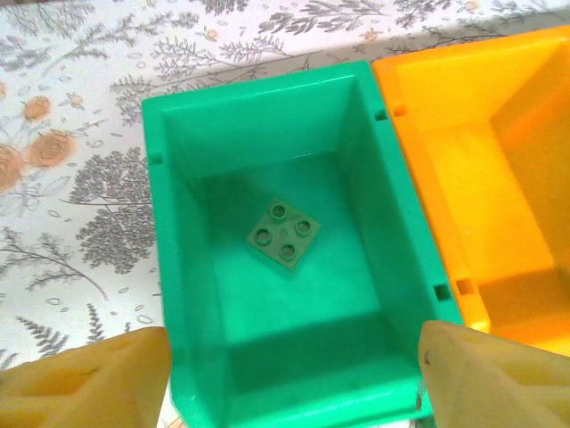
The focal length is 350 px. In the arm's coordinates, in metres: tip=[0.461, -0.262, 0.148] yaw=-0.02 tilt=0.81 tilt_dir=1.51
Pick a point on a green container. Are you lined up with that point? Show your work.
Green container: pixel (309, 345)
Spot straight below the gripper: (286, 344)
Offset right in the picture ≈ 0.014 m
Offset up in the picture ≈ -0.002 m
Picture right, in the arm's axes = (cos(yaw), sin(yaw)) = (cos(-0.02), sin(-0.02)) = (1.000, -0.020)
Picture up, in the arm's axes = (-sin(yaw), cos(yaw)) = (0.020, 1.000)
Move = offset right × picture right + offset up × picture up = 0.014 × (1.000, -0.020) + (-0.002) × (0.020, 1.000) = (0.014, -0.002) m
Target = tip + move = (0.461, -0.262) + (0.014, -0.002) = (0.475, -0.264) m
Length of the move = √(0.014² + (-0.002)²) = 0.014 m
Lined up (within 0.02 m)? 0.014 < 0.02, so yes
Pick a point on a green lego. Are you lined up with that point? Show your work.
Green lego: pixel (283, 234)
Spot straight below the gripper: (286, 344)
Offset right in the picture ≈ -0.001 m
Offset up in the picture ≈ 0.056 m
Picture right, in the arm's axes = (cos(yaw), sin(yaw)) = (cos(-0.02), sin(-0.02)) = (1.000, -0.020)
Picture up, in the arm's axes = (-sin(yaw), cos(yaw)) = (0.020, 1.000)
Move = offset right × picture right + offset up × picture up = -0.001 × (1.000, -0.020) + 0.056 × (0.020, 1.000) = (0.000, 0.056) m
Target = tip + move = (0.461, -0.262) + (0.000, 0.056) = (0.461, -0.206) m
Length of the move = √(0.000² + 0.056²) = 0.056 m
Lined up (within 0.02 m)? 0.056 ≥ 0.02, so no
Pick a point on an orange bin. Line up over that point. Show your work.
Orange bin: pixel (479, 111)
Spot straight below the gripper: (286, 344)
Offset right in the picture ≈ 0.137 m
Offset up in the picture ≈ 0.150 m
Picture right, in the arm's axes = (cos(yaw), sin(yaw)) = (cos(-0.02), sin(-0.02)) = (1.000, -0.020)
Picture up, in the arm's axes = (-sin(yaw), cos(yaw)) = (0.020, 1.000)
Move = offset right × picture right + offset up × picture up = 0.137 × (1.000, -0.020) + 0.150 × (0.020, 1.000) = (0.140, 0.147) m
Target = tip + move = (0.461, -0.262) + (0.140, 0.147) = (0.601, -0.115) m
Length of the move = √(0.140² + 0.147²) = 0.203 m
Lined up before moving (within 0.02 m)? 0.203 ≥ 0.02, so no
